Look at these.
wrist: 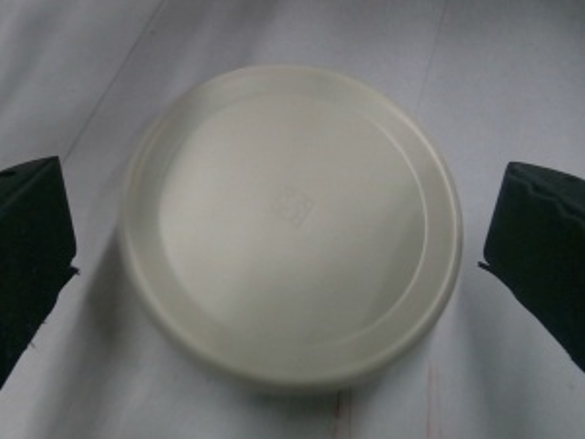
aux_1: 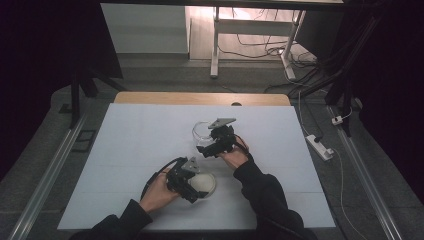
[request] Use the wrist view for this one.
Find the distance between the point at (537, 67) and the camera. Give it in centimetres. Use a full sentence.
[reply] The point at (537, 67) has a depth from the camera of 15.6 cm.
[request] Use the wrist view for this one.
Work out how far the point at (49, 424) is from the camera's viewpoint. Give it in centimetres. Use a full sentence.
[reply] The point at (49, 424) lies at roughly 9.5 cm from the camera.
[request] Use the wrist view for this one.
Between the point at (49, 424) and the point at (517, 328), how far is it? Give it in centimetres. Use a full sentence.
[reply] distance from the point at (517, 328) to the point at (49, 424) is roughly 12.3 cm
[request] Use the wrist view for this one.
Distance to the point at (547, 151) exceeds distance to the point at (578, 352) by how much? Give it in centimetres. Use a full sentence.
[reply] Taking the point at (578, 352) as the reference, the point at (547, 151) is farther away by 6.8 cm.
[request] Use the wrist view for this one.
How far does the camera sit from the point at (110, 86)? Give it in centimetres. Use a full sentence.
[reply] The z-distance from the camera to the point at (110, 86) is 12.8 cm.
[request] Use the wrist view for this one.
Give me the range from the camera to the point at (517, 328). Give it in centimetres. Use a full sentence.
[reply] Seen from the camera, the point at (517, 328) lies at a depth of 12.2 cm.
